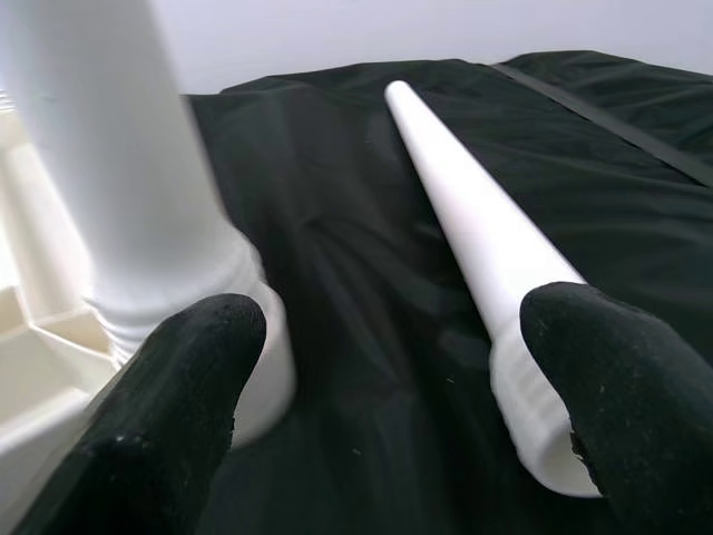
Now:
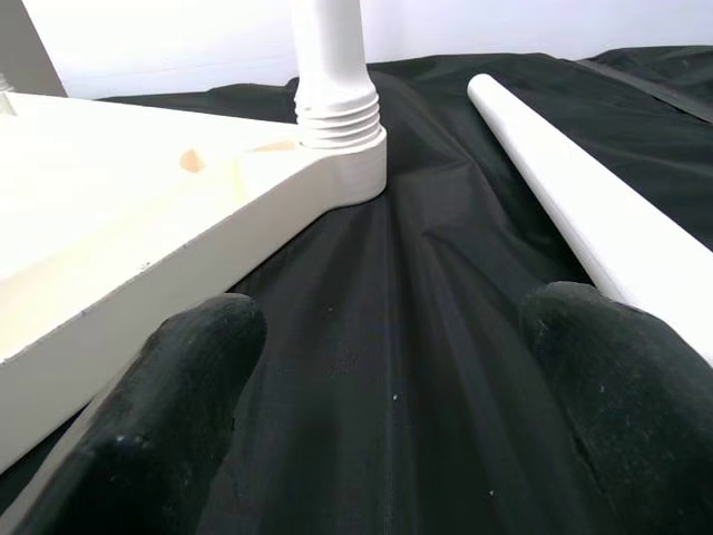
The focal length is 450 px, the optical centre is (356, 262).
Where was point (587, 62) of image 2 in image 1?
[500, 67]
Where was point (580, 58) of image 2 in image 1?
[495, 62]
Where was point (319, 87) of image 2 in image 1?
moved
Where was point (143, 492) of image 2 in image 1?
on the gripper
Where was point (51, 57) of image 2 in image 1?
out of view
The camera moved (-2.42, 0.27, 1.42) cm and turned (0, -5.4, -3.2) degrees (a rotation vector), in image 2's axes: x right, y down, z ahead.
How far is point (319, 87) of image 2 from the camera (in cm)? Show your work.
Same point in image 1: it moved, so can't triangulate
Estimated depth ≈ 25.1 cm
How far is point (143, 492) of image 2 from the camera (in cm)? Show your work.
Same point in image 1: it moves with the camera, so can't triangulate
Estimated depth ≈ 5.8 cm
